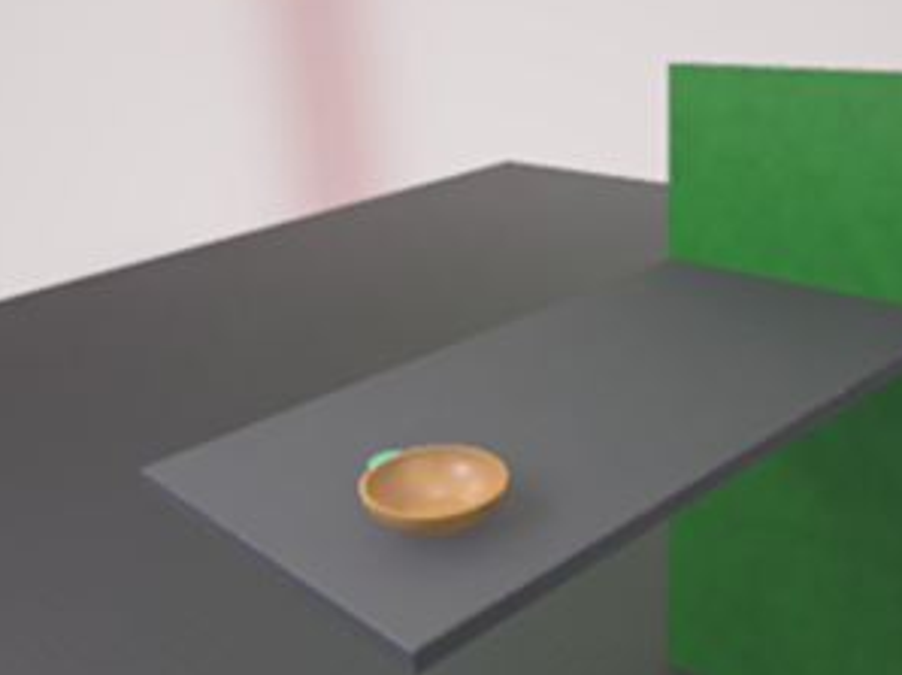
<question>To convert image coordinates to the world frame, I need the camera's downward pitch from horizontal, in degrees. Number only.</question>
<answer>21</answer>
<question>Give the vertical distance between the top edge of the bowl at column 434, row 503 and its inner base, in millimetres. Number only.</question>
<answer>45</answer>
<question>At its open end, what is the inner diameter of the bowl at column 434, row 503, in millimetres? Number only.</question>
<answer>153</answer>
